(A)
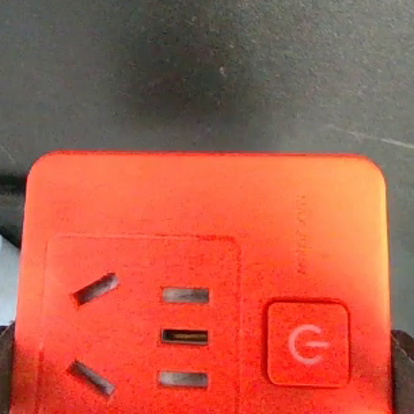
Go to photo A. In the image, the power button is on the right.
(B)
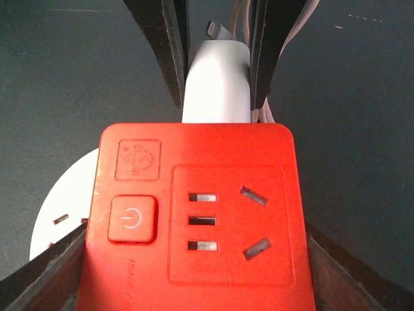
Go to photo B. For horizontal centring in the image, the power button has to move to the right.
